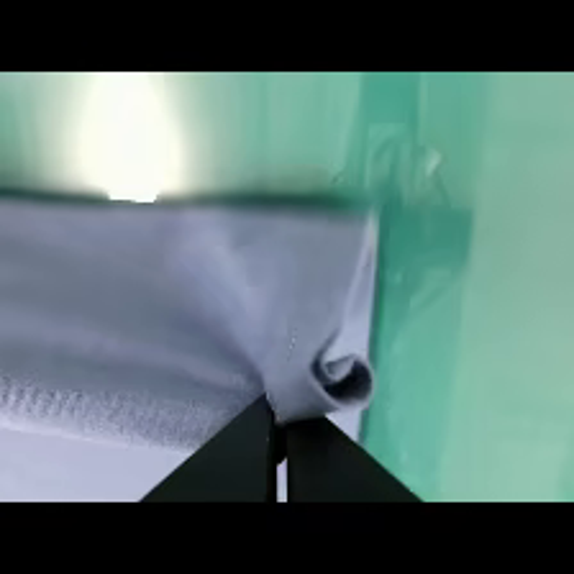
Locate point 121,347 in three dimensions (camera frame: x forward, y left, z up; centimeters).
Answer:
(24.7, 5.4, -1.2)

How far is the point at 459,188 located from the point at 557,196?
0.121 feet

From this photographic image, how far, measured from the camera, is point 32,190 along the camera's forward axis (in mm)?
248

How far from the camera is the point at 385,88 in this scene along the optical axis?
0.725ft

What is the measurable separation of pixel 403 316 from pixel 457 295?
0.077ft

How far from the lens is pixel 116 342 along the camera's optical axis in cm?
24.7

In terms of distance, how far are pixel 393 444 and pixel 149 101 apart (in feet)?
0.61

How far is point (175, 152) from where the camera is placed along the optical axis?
0.778 feet

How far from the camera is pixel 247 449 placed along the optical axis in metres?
0.12

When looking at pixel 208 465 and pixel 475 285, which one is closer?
pixel 208 465

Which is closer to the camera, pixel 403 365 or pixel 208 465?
pixel 208 465

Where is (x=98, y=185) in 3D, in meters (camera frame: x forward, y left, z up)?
(0.244, 0.063, 0.055)

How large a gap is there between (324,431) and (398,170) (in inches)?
5.32

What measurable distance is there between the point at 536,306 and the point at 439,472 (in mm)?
91

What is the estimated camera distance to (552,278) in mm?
239

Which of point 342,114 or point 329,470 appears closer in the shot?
point 329,470

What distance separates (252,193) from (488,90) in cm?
9.5

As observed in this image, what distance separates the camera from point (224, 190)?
24.0cm

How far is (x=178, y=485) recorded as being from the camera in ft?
0.36

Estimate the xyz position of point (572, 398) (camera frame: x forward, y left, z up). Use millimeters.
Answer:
(257, -141, -35)

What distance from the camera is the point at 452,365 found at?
25.8cm
